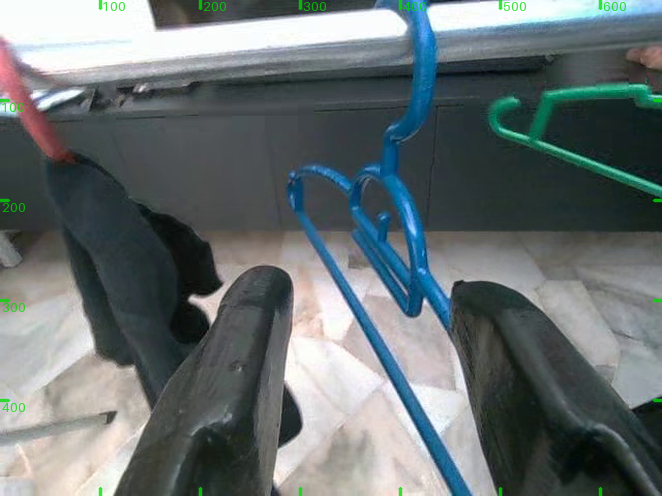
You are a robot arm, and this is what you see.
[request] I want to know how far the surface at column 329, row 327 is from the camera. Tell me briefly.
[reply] Somewhere near 113.0 centimetres.
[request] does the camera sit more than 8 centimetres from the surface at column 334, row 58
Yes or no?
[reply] Yes.
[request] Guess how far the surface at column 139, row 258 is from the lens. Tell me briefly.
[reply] 22.9 centimetres, roughly.
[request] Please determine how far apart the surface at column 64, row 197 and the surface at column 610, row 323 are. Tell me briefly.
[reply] Best guess: 121.9 centimetres.
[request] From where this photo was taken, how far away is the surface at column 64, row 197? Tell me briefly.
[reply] 21.3 centimetres, roughly.
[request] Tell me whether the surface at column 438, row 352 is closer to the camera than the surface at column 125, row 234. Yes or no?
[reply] No.
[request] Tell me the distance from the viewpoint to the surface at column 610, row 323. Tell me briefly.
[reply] Roughly 106.4 centimetres from the viewpoint.
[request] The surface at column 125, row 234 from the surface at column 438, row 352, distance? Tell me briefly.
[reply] I'd say 93.4 centimetres.
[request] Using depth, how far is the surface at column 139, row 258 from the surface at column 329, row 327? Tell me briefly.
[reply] Roughly 92.9 centimetres.
